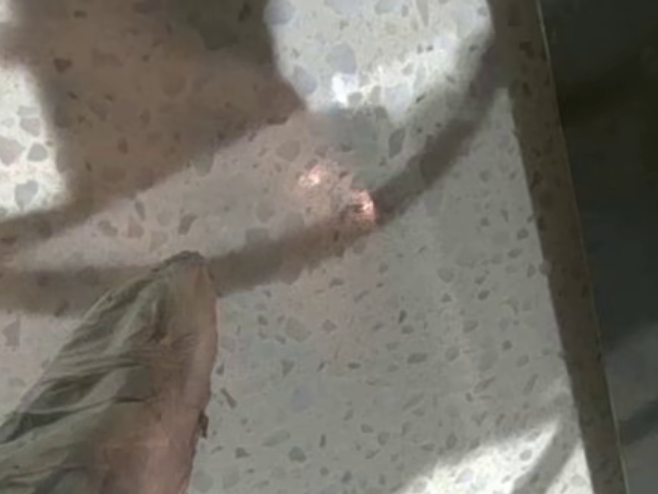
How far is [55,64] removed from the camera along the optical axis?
139mm

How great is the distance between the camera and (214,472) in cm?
17.3

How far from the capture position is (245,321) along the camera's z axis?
16.4cm

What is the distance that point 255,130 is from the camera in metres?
0.153

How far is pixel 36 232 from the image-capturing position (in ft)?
0.477
